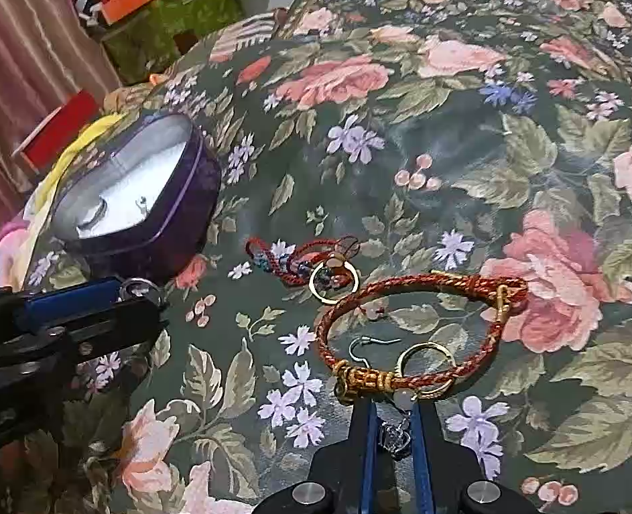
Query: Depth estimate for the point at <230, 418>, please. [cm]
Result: 13.2 centimeters.
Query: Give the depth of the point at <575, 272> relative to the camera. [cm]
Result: 12.2 centimeters.
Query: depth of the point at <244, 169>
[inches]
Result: 8.5 inches.
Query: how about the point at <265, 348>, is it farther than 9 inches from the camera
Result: No.
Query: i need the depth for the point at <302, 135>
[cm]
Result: 19.4 centimeters.
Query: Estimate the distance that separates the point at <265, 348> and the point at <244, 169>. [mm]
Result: 108 millimeters.
